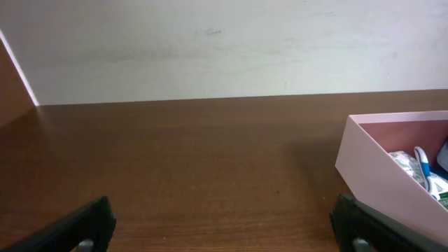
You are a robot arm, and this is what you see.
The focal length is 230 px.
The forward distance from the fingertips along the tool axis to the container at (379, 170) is 14 centimetres.
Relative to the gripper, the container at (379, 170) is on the right.
